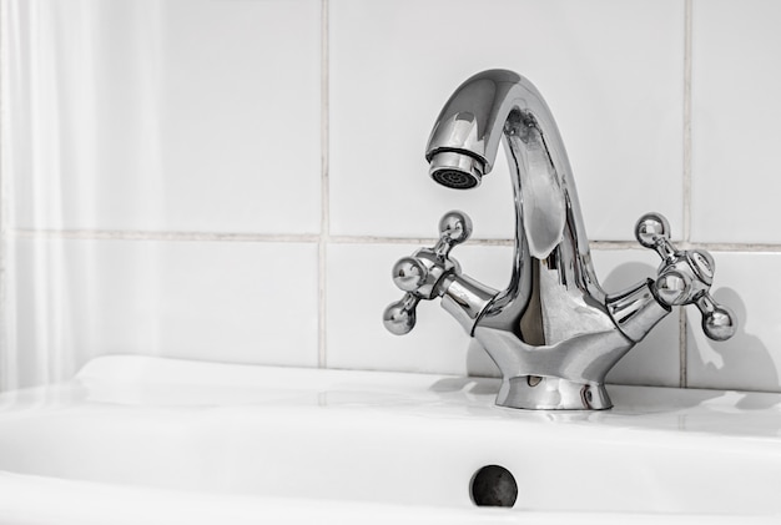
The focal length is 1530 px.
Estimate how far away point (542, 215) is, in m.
0.72
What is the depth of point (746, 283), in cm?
74.9
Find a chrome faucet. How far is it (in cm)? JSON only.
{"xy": [548, 257], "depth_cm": 72.4}
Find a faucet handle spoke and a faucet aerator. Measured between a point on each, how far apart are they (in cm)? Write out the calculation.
Faucet handle spoke: at (685, 277), depth ≈ 69.4 cm
Faucet aerator: at (455, 170), depth ≈ 64.7 cm
Difference across the image ≈ 11.6 cm
Depth difference = 69.4 - 64.7 = 4.7 cm
Total distance = sqrt(difference across the image^2 + depth difference^2) = sqrt(11.6^2 + 4.7^2) = 12.5 cm
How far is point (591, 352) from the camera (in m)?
0.72
